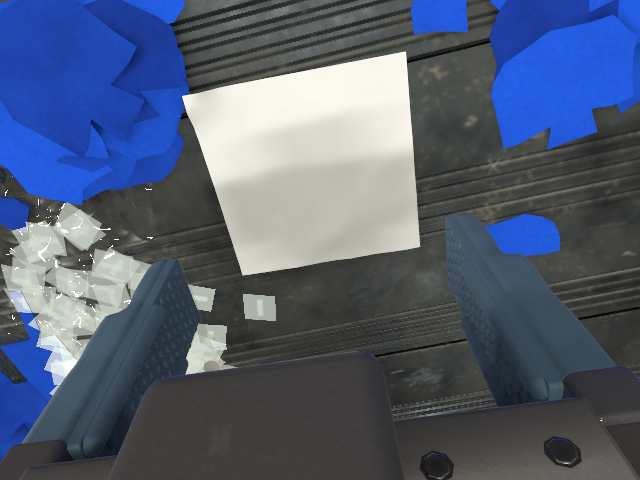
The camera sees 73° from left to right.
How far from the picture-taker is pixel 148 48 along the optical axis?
0.200 meters

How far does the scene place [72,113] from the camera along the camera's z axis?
0.210 metres

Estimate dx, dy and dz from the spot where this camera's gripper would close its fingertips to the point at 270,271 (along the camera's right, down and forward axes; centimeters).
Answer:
(-2.9, 0.9, 10.8)

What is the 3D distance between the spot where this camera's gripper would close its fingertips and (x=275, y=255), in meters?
0.105

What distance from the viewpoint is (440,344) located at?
300 mm

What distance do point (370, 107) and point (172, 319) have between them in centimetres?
14.2

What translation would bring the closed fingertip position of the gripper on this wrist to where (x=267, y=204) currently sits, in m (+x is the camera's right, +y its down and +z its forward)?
(-0.028, -0.031, 0.085)

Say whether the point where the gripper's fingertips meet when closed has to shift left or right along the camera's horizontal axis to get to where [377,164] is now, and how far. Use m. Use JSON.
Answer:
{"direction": "right", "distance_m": 0.033}

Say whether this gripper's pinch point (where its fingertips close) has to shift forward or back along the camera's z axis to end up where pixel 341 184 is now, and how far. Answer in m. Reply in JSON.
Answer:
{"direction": "forward", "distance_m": 0.080}

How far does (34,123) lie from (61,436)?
17.9cm

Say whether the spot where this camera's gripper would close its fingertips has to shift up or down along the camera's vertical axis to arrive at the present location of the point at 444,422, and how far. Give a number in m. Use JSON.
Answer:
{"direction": "down", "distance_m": 0.018}

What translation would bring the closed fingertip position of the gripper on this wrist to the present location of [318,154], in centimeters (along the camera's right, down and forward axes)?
(0.1, -5.7, 7.2)

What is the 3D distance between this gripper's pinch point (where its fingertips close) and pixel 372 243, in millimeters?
104

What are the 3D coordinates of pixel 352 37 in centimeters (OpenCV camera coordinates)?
(1.5, -9.5, 20.2)

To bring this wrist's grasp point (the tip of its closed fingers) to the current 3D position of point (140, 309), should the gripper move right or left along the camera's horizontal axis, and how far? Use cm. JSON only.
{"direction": "left", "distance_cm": 5.2}

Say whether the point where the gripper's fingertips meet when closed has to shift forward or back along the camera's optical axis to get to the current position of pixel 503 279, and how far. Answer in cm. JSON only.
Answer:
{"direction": "back", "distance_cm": 4.7}

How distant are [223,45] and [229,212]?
0.087 m

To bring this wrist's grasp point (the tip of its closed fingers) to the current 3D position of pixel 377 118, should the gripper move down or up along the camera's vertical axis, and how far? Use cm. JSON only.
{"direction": "up", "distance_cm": 7.3}

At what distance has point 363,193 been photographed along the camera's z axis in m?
0.240

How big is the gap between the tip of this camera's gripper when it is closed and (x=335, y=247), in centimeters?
9.9
